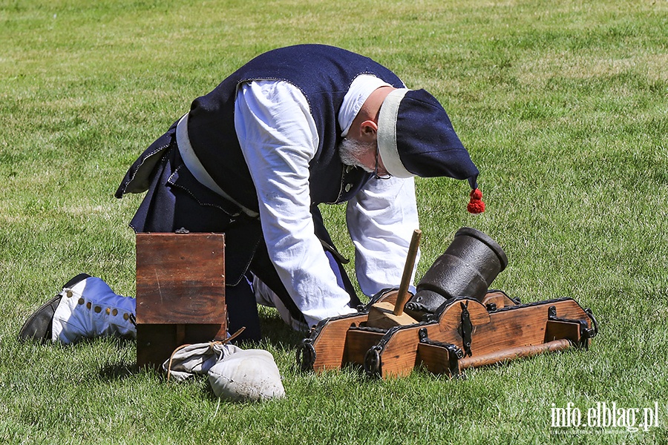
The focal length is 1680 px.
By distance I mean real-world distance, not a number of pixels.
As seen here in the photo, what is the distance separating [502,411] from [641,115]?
10.4 m

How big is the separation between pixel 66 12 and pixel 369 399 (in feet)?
110

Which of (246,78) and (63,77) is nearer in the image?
(246,78)

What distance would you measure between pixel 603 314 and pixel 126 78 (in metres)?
16.1

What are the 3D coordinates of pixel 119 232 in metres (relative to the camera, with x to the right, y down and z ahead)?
(-1.44, 0.07, 11.30)

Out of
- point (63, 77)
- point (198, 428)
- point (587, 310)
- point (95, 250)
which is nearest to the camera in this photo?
point (198, 428)

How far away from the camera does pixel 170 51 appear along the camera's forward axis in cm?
2773

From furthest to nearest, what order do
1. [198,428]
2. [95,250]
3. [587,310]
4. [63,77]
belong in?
[63,77], [95,250], [587,310], [198,428]

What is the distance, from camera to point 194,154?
714cm

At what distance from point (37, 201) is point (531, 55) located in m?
9.62

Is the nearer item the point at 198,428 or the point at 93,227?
the point at 198,428

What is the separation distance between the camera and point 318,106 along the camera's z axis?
636 centimetres

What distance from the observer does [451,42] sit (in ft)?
79.3

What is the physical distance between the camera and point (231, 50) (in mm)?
26828

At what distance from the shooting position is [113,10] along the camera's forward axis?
3834 centimetres

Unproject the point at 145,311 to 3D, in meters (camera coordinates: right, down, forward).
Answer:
(-0.69, 0.33, 6.20)

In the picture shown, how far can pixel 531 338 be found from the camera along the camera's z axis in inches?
272

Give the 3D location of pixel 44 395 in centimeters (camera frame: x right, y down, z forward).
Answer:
(-108, 65, 627)

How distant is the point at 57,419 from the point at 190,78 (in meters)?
16.6

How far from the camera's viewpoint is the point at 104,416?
19.4 ft

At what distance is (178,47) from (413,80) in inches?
350

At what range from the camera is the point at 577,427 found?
550 cm
